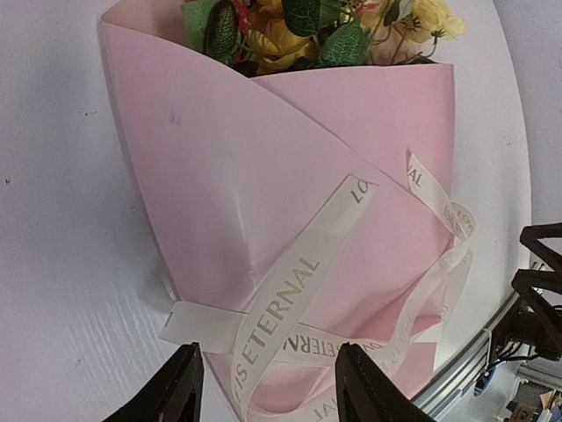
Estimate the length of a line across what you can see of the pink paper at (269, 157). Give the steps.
True size: about 12.2 cm
Edge pixels: (235, 309), (289, 73)
Size in the image = sqrt((289 - 235)^2 + (309 - 73)^2) = 242 px
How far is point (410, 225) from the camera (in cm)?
21.0
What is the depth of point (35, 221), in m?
0.134
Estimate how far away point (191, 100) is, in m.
0.119
